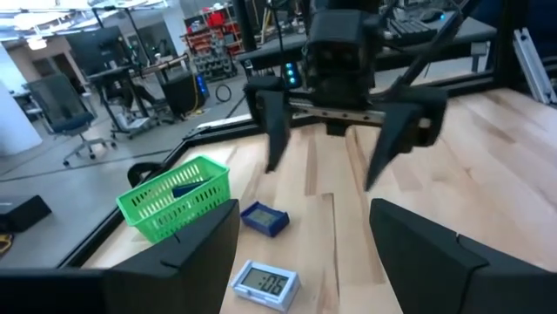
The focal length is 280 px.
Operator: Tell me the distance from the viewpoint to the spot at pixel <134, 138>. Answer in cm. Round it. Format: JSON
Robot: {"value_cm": 422}
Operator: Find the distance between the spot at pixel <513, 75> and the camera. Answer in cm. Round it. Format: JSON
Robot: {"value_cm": 54}
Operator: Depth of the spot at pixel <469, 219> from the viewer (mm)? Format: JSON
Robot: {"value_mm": 293}
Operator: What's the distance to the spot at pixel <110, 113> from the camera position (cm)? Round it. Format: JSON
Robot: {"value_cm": 399}
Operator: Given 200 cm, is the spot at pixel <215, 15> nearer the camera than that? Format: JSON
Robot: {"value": false}
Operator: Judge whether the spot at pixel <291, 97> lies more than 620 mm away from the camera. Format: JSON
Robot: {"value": false}
